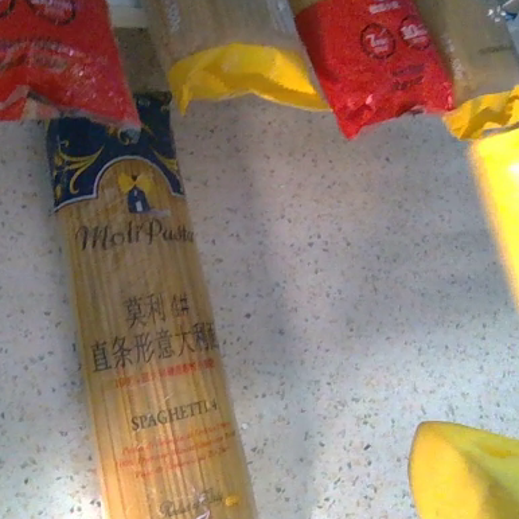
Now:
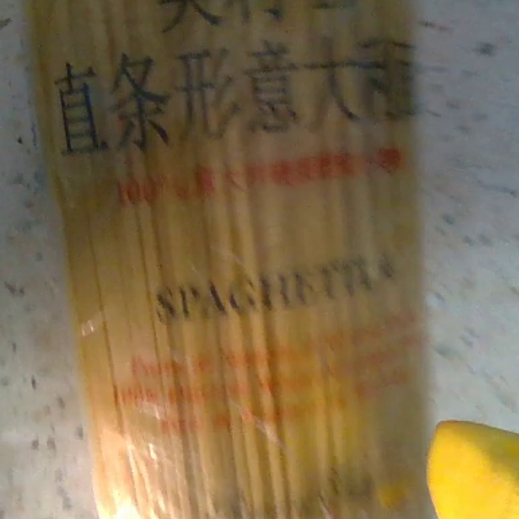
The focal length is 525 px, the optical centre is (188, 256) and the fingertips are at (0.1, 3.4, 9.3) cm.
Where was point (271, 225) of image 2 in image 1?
[169, 390]
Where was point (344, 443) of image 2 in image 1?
[208, 476]
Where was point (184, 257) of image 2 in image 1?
[140, 405]
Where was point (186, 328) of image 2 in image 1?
[143, 432]
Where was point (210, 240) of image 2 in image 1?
[149, 397]
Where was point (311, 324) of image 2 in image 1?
[188, 426]
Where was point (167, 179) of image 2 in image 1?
[132, 377]
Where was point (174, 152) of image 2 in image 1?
[134, 367]
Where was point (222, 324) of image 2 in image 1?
[156, 429]
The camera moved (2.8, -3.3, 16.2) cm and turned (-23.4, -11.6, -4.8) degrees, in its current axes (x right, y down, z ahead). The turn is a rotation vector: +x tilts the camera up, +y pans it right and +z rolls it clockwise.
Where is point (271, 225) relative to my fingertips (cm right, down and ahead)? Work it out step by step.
Same point in image 1: (169, 390)
Lens distortion: too large to triangulate
Depth by eye ≈ 8.6 cm
Right of the camera = (x − centre x) × depth / focal length = (271 − 188) × 8.6 / 525 = 1.4 cm
Down from the camera = (y − centre y) × depth / focal length = (225 − 256) × 8.6 / 525 = -0.5 cm
From the fingertips = (right, down, depth) − fingertips = (1.4, -0.5, 8.6) − (0.1, 3.4, 9.3) = (1.3, -3.9, -0.7) cm
Between the fingers? no
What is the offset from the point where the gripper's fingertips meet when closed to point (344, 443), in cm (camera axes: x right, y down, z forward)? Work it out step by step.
Same point in image 1: (208, 476)
Lens distortion: small
Without the rotation = (208, 476) rotated by (23.4, 11.6, 4.8) degrees = (303, 257)
Shift in y = 257 − 443 = -186 px
Pixels from centre = 257 − 256 = 1 px
Depth = (focal length × move down − pixels from centre × move ahead) / shift = (525 × (-3.3) − 1 × 16.2) / (-186) = (-1732.5 − 16.2) / (-186) = -1748.7 / (-186) = 9.4 cm
Right of the camera = (x − centre x) × depth / focal length = (344 − 188) × 9.4 / 525 = 2.8 cm
Down from the camera = (y − centre y) × depth / focal length = (443 − 256) × 9.4 / 525 = 3.3 cm
From the fingertips = (right, down, depth) − fingertips = (2.8, 3.3, 9.4) − (0.1, 3.4, 9.3) = (2.7, -0.1, 0.1) cm
Between the fingers? maybe
